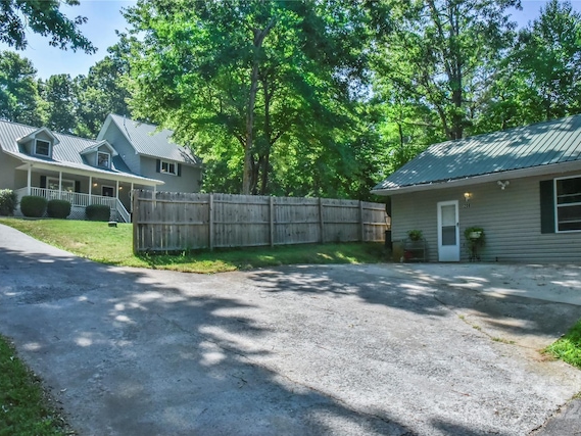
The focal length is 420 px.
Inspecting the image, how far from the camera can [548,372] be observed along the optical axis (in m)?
4.07

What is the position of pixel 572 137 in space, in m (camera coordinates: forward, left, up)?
(11.73, -7.89, 2.26)

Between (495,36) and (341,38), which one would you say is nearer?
(341,38)

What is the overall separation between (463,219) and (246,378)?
11391 mm

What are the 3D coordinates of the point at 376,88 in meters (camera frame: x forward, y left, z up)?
(22.89, -4.69, 7.09)

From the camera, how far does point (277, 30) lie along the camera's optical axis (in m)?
17.5

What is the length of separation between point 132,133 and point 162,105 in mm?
11853

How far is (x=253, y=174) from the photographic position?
833 inches

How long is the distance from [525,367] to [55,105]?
49473 millimetres

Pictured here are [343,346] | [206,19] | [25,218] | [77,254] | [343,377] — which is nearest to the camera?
[343,377]

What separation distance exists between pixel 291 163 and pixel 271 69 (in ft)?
19.3

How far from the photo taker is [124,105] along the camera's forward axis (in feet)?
153

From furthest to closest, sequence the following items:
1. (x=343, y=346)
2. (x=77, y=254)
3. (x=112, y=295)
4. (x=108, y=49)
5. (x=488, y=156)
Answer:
(x=108, y=49)
(x=488, y=156)
(x=77, y=254)
(x=112, y=295)
(x=343, y=346)

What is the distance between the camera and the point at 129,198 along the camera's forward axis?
91.4 ft

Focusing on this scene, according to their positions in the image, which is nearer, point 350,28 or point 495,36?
point 350,28

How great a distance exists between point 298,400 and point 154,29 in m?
17.7

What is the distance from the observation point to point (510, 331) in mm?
5331

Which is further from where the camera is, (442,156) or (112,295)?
(442,156)

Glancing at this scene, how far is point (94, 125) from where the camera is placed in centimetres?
4564

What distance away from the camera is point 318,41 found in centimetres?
1540

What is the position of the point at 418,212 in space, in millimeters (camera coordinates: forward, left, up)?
(14478, -4413, 176)

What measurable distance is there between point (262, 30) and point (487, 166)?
33.8 feet

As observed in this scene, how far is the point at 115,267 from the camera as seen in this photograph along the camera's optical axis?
9.41 m
